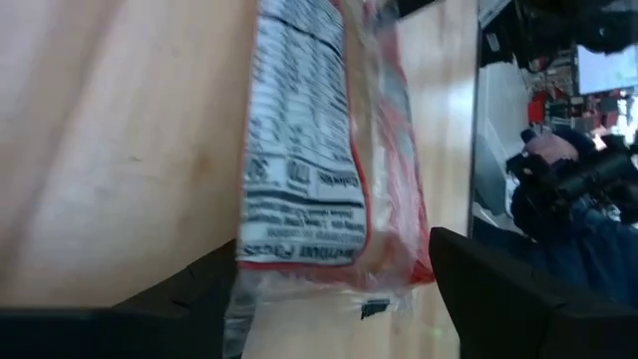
Tell me the distance between the camera and the surface at (x=439, y=165). I need it in centimetres. Leave out the unit.

26.1

Give the 3D distance separating the surface at (x=316, y=312) and the surface at (x=419, y=341). I need it in centimetres. Leave out the unit.

12.2

So how far away from us is the surface at (x=21, y=54) in this picture? I need it in centimetres. Leave out the unit.

6.8

What is the distance between the camera and the surface at (x=230, y=219)? I need it in centimetres. Leave out the unit.

10.7

Tell me whether the surface at (x=208, y=82) is closer to the camera than the surface at (x=419, y=341).

Yes.

I want to know how far the surface at (x=316, y=312) is from the camera. I need it in centimetres. Leave out the unit.

14.0

Using depth, how far is the surface at (x=239, y=199) from the surface at (x=439, y=165)? I need it in centimetres. Leave out the unit.

19.5

I want to know how far the surface at (x=208, y=82) is from the surface at (x=21, y=54). I need it in centimetres. Leave out the unit.

4.4

